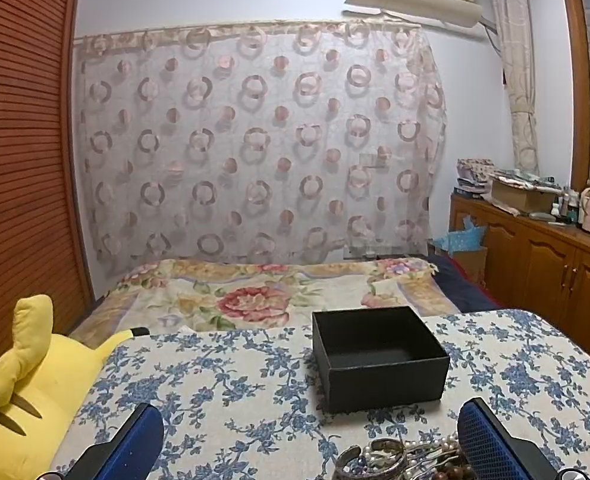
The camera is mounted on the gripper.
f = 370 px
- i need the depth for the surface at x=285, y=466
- About 0.27 m.
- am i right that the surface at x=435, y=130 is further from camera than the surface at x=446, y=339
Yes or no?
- Yes.
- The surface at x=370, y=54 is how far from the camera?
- About 2.08 m.
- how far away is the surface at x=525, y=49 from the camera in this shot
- About 1.78 m.
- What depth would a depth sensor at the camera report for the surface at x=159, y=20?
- About 1.90 m.
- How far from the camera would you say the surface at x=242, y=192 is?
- About 2.21 m.
